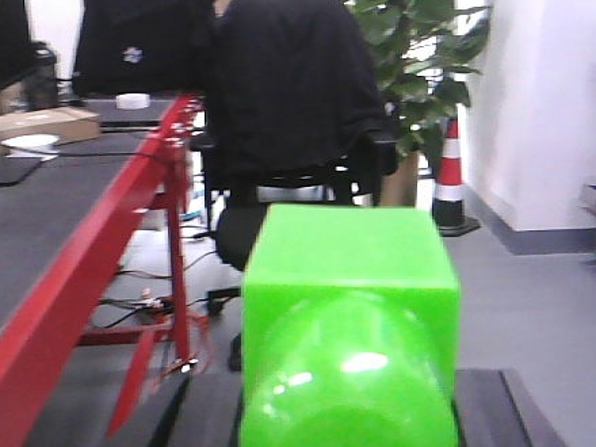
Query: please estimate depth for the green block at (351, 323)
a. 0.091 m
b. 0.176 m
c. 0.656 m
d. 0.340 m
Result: a. 0.091 m
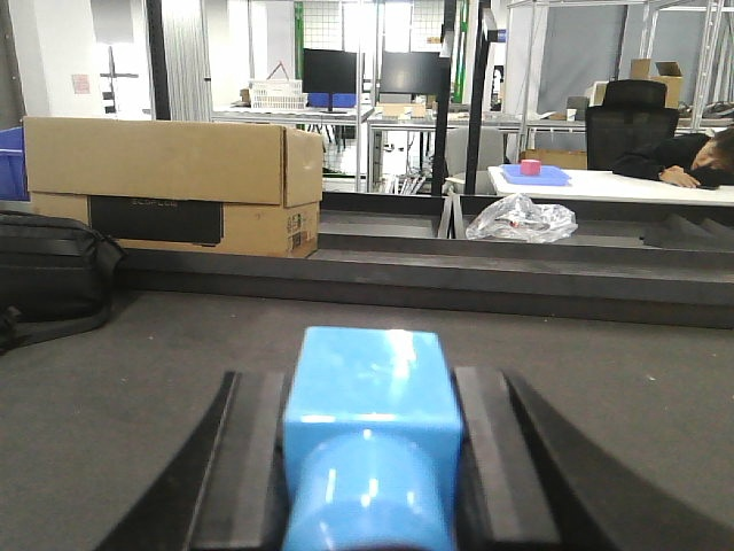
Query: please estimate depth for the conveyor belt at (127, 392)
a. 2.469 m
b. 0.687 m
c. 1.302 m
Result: b. 0.687 m
